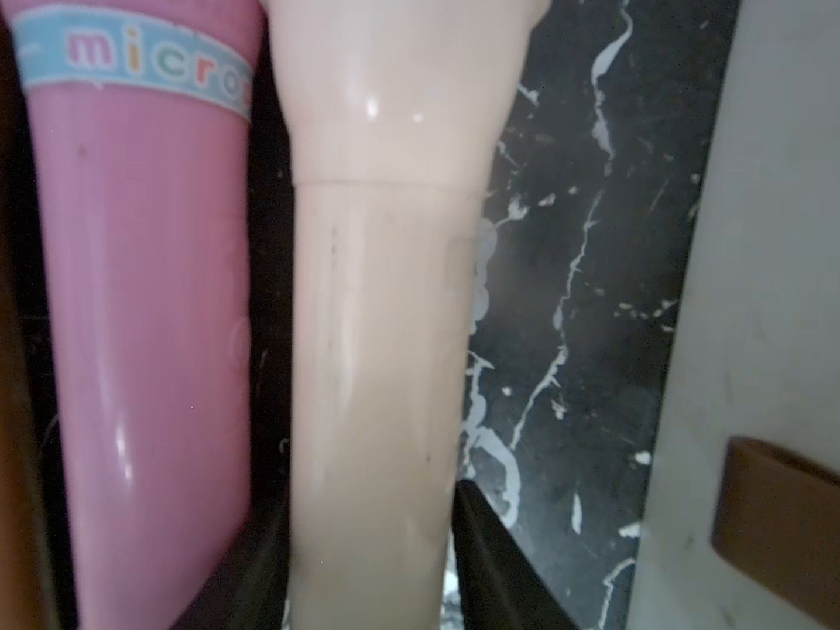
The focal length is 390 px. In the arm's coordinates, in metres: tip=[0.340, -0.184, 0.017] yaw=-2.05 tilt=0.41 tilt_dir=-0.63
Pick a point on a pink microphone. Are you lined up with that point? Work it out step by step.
Pink microphone: pixel (141, 300)
Where the gripper would land: (374, 481)
Gap right in the picture ≈ -0.042 m
Gap up in the picture ≈ 0.048 m
Picture right, in the arm's axes = (cos(yaw), sin(yaw)) = (cos(-2.05), sin(-2.05)) = (-0.461, -0.887)
Picture up, in the arm's axes = (-sin(yaw), cos(yaw)) = (0.887, -0.461)
Move = gap right · picture right + gap up · picture up = -0.042 · (-0.461, -0.887) + 0.048 · (0.887, -0.461) = (0.062, 0.015) m
Goal = tip + move = (0.340, -0.184) + (0.062, 0.015) = (0.402, -0.169) m
Distance to move = √(0.062² + 0.015²) = 0.064 m
Lined up (within 0.02 m)? 0.064 ≥ 0.02, so no
